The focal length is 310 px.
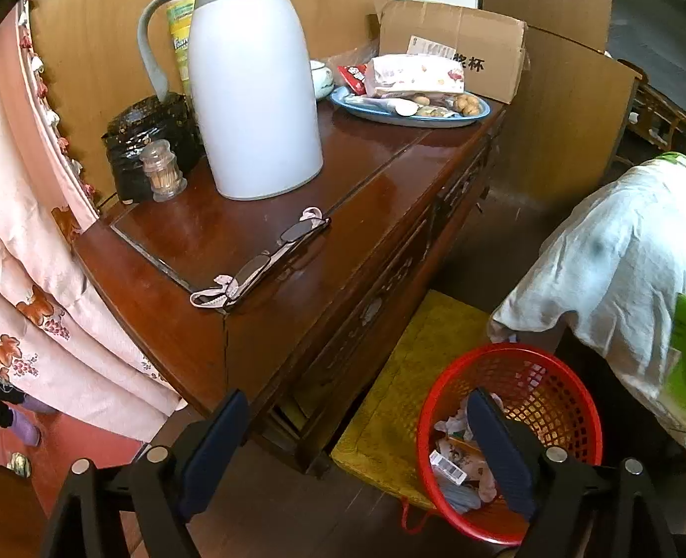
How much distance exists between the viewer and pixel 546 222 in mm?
966

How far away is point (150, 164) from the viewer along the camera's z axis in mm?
324

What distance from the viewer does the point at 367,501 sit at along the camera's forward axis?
1.654 ft

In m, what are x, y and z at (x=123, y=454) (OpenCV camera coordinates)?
(-0.608, 0.450, 0.564)

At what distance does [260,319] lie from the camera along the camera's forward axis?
0.748 ft

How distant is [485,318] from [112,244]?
2.013 feet

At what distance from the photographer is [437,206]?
41.8cm

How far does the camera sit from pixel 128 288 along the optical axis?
26.3cm

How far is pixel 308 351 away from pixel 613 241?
277 millimetres

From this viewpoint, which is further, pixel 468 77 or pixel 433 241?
pixel 468 77

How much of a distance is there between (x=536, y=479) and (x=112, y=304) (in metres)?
0.352

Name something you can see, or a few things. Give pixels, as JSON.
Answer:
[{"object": "round red mesh plastic basket", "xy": [556, 383]}]

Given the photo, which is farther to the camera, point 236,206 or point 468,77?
point 468,77

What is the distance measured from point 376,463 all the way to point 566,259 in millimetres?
352

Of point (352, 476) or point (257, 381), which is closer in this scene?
point (257, 381)

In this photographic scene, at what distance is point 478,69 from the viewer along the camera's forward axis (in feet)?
1.989

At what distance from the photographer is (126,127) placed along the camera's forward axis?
301 mm

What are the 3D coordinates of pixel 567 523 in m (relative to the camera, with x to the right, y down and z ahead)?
(0.049, 0.052, 0.036)
